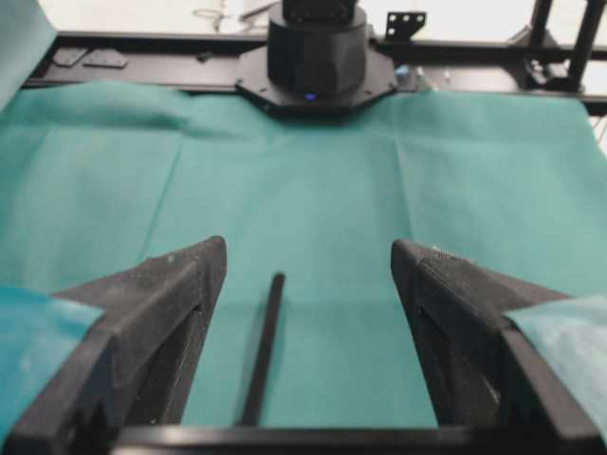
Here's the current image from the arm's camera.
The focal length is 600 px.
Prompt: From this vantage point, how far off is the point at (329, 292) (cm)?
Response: approx. 51.3cm

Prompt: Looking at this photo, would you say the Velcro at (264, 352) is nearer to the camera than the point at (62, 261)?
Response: yes

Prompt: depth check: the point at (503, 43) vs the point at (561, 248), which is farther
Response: the point at (503, 43)

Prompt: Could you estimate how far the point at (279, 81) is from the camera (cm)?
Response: approx. 75.0cm

